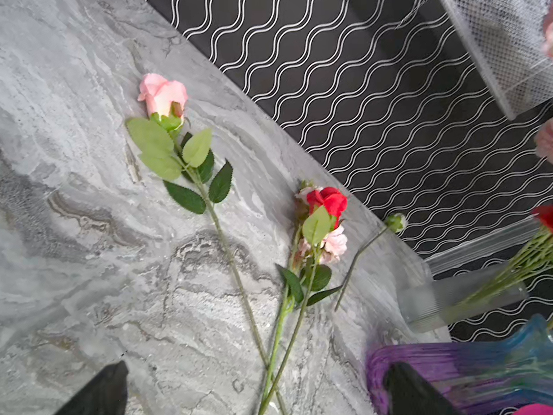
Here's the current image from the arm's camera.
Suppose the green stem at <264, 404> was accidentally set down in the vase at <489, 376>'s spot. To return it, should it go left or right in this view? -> Left
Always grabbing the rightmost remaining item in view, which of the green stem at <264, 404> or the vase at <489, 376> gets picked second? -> The green stem
